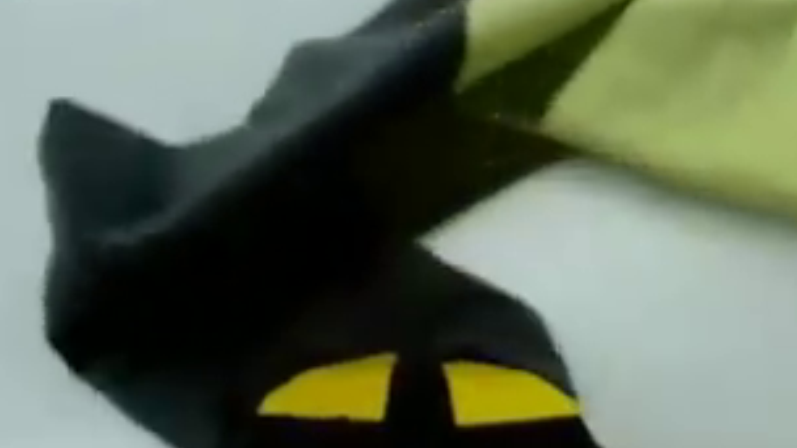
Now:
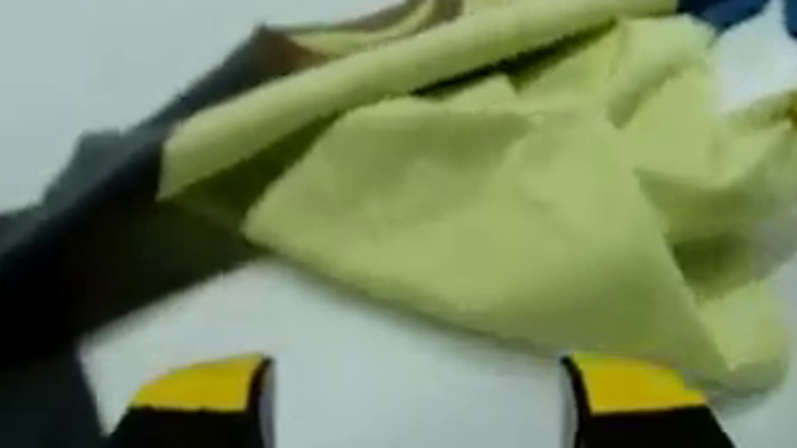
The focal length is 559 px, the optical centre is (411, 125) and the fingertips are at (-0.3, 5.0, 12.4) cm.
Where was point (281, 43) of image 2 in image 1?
out of view
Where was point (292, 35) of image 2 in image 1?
out of view
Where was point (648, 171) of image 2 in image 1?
out of view
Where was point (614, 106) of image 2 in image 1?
out of view
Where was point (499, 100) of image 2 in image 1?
out of view
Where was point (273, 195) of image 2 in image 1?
[577, 82]
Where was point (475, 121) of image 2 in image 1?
[766, 4]
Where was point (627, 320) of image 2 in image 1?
out of view
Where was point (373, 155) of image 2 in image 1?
[678, 37]
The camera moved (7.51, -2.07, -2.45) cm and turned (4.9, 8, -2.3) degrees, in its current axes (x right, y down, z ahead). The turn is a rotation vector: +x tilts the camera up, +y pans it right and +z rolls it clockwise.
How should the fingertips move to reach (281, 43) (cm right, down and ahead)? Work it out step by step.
Match in image 1: out of view, so can't triangulate
Depth ≈ 27.8 cm
Right of the camera ≈ -6.6 cm
Down from the camera ≈ -4.2 cm
Offset = (right, down, depth) − fingertips = (-6.6, -4.2, 27.8) − (-0.3, 5.0, 12.4) = (-6.3, -9.2, 15.4) cm
If I closed now, would that point be between the fingertips? no
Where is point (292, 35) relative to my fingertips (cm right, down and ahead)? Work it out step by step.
Match in image 1: out of view, so can't triangulate
Depth ≈ 28.8 cm
Right of the camera ≈ -6.3 cm
Down from the camera ≈ -4.7 cm
Offset = (right, down, depth) − fingertips = (-6.3, -4.7, 28.8) − (-0.3, 5.0, 12.4) = (-6.0, -9.7, 16.4) cm
If I closed now, would that point be between the fingertips? no
